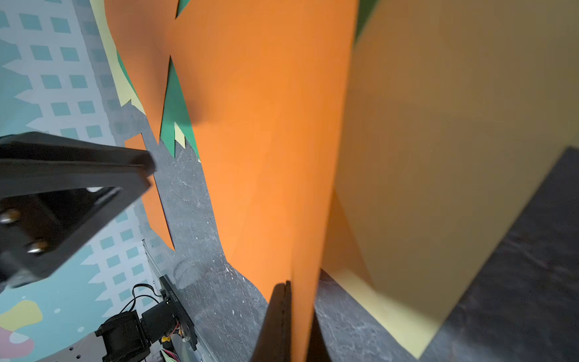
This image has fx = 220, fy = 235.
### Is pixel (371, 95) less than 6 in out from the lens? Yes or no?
yes

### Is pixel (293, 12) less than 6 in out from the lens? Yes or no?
yes

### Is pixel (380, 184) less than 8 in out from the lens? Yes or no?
yes

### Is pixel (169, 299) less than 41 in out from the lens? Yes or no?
yes

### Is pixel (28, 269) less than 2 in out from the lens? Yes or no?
no

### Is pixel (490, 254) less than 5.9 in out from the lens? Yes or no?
yes

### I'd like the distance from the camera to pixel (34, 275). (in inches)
5.1

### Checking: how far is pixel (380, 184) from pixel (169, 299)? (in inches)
23.3

